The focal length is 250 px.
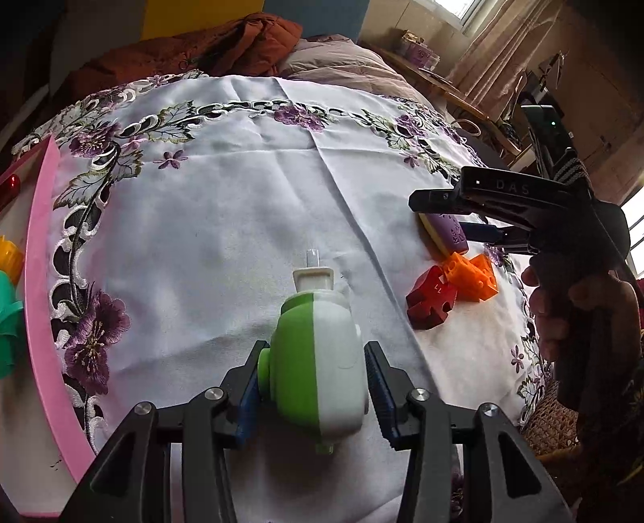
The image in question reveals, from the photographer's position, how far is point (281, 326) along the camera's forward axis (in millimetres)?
94

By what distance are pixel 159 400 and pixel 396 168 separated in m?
0.291

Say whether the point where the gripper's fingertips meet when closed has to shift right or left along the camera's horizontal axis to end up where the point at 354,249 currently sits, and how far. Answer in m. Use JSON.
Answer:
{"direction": "right", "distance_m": 0.027}

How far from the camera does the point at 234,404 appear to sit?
7.0cm

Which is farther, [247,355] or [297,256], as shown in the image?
[297,256]

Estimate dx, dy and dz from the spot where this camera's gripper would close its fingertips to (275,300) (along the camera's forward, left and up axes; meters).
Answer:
(0.006, 0.023, 0.024)

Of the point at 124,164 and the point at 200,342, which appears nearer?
the point at 200,342

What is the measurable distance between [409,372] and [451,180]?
0.909 feet

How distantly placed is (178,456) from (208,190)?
164 millimetres

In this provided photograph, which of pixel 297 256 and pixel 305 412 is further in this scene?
pixel 297 256

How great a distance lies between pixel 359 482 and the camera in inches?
4.04

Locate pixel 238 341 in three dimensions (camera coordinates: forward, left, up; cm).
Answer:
(12.0, 4.0, -3.1)

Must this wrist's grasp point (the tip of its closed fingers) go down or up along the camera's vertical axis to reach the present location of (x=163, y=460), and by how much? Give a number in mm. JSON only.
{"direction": "down", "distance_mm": 21}

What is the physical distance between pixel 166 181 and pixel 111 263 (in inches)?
2.83

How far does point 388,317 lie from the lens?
15.6 cm

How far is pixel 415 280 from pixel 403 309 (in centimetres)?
3.1

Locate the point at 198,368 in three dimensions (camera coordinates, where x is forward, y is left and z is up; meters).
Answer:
(0.107, 0.058, -0.043)

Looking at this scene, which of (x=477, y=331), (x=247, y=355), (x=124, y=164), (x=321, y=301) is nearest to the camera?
(x=321, y=301)

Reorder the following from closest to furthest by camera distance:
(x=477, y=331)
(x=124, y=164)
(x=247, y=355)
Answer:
(x=247, y=355), (x=124, y=164), (x=477, y=331)

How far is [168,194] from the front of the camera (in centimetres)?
14.1

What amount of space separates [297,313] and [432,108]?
28.00 inches

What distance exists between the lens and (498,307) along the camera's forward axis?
0.203 m

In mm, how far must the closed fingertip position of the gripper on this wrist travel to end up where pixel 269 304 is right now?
34

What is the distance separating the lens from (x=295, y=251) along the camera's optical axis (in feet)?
0.511

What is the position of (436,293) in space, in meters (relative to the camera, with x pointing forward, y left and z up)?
(0.160, -0.084, -0.008)

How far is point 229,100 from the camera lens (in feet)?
0.694

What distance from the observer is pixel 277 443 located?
0.103 m
